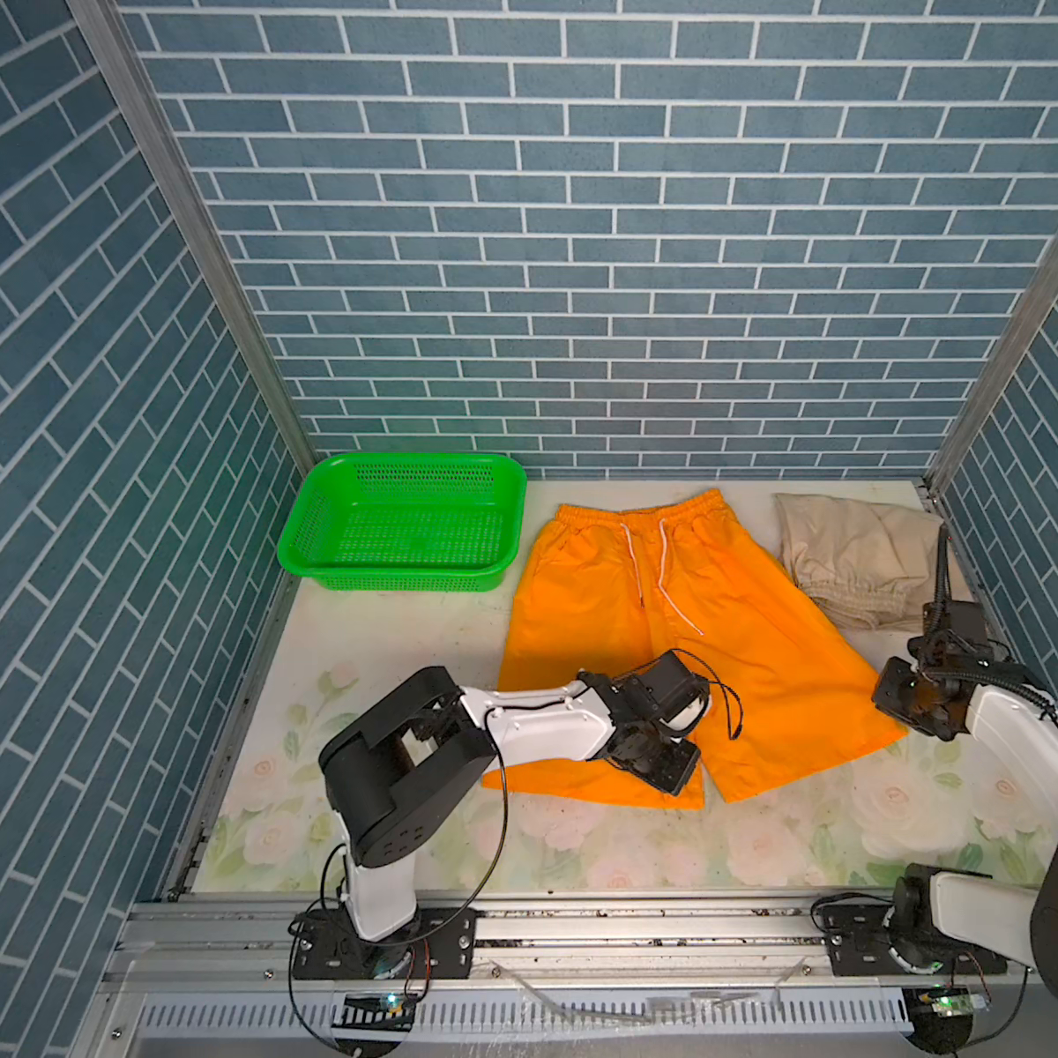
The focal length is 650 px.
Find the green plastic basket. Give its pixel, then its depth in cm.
(371, 522), 118.2 cm
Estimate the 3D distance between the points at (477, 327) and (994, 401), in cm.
88.4
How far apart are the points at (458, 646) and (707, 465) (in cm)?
58.6
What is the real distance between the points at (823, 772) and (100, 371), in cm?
102.0
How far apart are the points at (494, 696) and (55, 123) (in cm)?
76.7
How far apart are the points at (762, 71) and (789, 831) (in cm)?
93.4
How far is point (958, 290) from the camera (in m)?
0.989
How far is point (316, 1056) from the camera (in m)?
0.687
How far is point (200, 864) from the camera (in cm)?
82.1
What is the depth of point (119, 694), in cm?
76.4
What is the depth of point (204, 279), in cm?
94.1
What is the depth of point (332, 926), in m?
0.756
